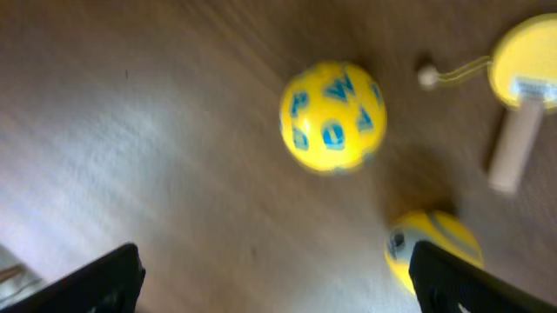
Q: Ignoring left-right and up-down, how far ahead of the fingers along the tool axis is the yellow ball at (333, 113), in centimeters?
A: 7.3
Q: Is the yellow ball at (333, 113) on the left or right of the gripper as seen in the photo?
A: right
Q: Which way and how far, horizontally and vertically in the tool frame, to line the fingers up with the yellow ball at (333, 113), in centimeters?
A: right 2.9; up 2.7
